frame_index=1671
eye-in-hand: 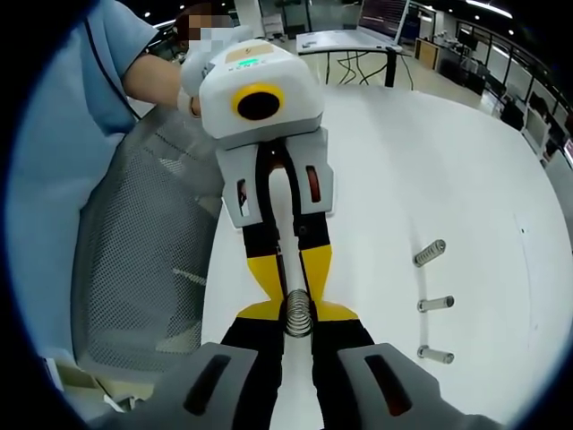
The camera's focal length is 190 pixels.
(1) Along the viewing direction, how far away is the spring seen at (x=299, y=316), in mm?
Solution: 101
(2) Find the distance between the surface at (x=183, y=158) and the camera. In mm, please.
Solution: 260
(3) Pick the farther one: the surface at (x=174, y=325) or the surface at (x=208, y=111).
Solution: surface at (x=174, y=325)
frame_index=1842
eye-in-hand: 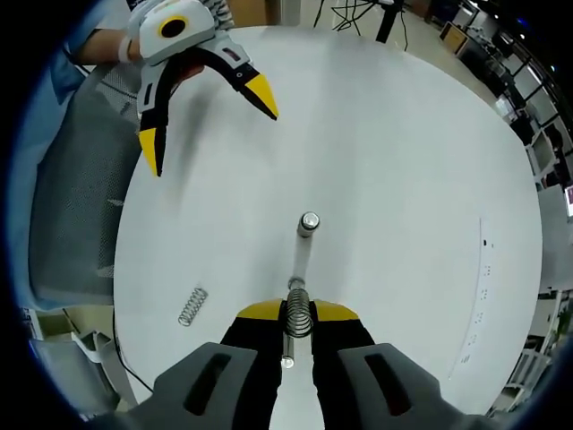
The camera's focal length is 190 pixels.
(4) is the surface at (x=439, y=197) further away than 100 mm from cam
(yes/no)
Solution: Yes
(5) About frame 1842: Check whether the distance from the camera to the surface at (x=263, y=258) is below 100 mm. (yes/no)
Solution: No
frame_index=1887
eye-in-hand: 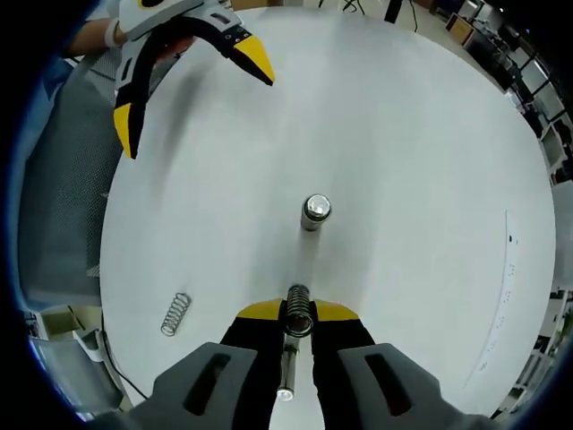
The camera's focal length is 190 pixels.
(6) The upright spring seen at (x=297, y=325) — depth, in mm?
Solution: 87
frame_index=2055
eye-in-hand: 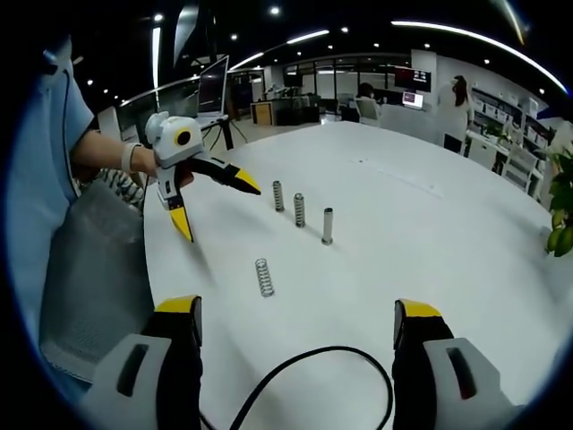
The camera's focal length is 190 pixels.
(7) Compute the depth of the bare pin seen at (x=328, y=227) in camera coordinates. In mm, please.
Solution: 258
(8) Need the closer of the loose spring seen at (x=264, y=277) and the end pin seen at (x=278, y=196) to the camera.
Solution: loose spring
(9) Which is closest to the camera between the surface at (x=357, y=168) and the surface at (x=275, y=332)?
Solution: surface at (x=275, y=332)
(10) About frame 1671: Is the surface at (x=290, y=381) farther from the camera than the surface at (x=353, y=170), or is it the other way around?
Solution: surface at (x=353, y=170)
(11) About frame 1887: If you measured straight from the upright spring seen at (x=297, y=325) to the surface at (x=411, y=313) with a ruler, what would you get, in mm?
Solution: 121
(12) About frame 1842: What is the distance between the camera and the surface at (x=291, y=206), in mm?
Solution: 201
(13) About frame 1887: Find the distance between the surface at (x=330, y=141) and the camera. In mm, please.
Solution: 160
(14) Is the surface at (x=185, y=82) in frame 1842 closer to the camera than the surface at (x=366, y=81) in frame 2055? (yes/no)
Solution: Yes
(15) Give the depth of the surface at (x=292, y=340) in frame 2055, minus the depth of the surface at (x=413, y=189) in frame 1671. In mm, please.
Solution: -74
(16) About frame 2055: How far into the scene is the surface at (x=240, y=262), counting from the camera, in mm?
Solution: 257
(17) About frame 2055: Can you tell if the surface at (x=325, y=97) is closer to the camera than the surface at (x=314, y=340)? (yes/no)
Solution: No
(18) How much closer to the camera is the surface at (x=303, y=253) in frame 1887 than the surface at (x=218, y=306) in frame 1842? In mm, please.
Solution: 32
